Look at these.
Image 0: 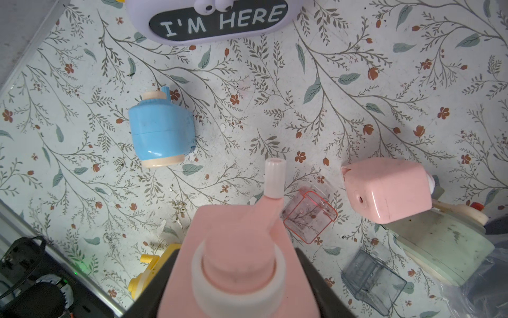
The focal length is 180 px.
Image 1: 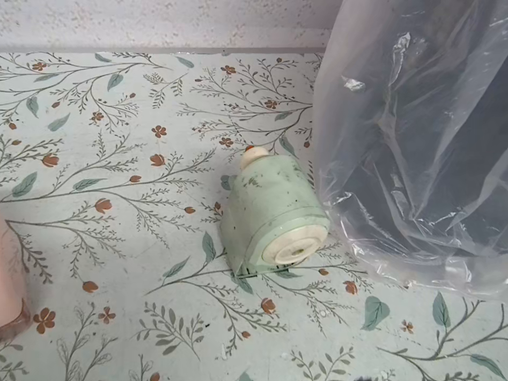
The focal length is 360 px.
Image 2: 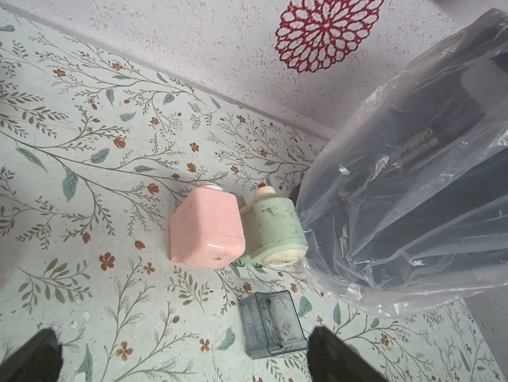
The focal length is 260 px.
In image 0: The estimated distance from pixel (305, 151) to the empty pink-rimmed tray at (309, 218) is 9.8 centimetres.
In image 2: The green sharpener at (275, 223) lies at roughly 29.2 centimetres from the camera.
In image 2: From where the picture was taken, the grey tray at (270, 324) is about 31.6 centimetres away.
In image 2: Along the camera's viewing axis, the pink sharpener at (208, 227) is 23.8 centimetres out.
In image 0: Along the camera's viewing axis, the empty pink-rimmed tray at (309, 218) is 27.8 centimetres out.
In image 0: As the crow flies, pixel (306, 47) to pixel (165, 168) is 27.0 centimetres.
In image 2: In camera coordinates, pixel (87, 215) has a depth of 24.7 centimetres.
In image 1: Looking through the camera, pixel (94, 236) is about 28.8 centimetres away.
